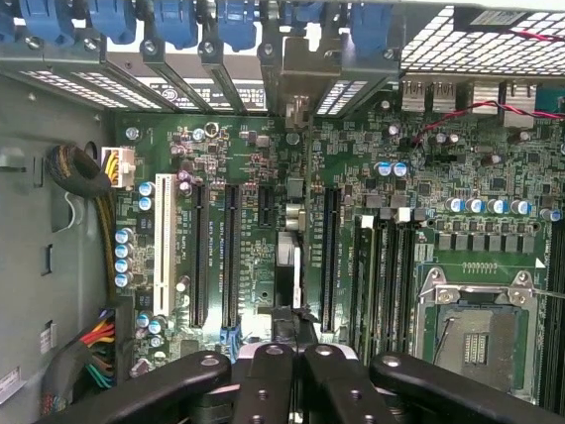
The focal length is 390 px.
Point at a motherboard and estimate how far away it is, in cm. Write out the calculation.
Location: (414, 245)
Opposite edges: (117, 224), (550, 252)
Apparent span = √((550 − 117)² + (252 − 224)²) = 434 px
True span ≈ 27.4 cm
Distance from the camera = focal length × true span ÷ apparent span = 390 × 27.4 ÷ 434 = 24.6 cm
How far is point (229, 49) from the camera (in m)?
0.13
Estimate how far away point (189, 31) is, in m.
0.12
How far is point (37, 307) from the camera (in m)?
0.18
